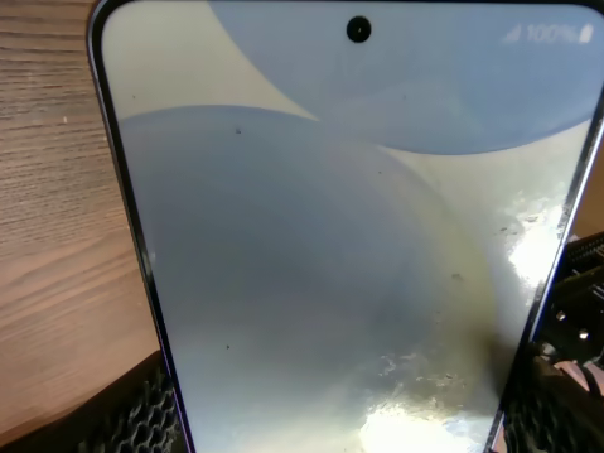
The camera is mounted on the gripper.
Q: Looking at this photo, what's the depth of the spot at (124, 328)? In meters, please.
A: 0.318 meters
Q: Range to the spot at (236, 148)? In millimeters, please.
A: 66 millimeters
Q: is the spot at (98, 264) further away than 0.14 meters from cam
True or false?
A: true
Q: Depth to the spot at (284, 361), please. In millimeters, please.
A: 85 millimeters
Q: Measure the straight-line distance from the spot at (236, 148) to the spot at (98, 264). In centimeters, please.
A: 22.3 centimeters
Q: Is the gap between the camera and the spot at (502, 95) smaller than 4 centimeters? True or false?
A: false
